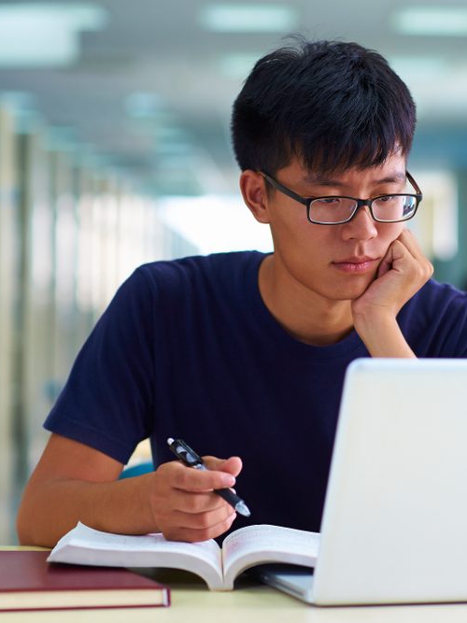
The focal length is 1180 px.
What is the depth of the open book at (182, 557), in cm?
126.5
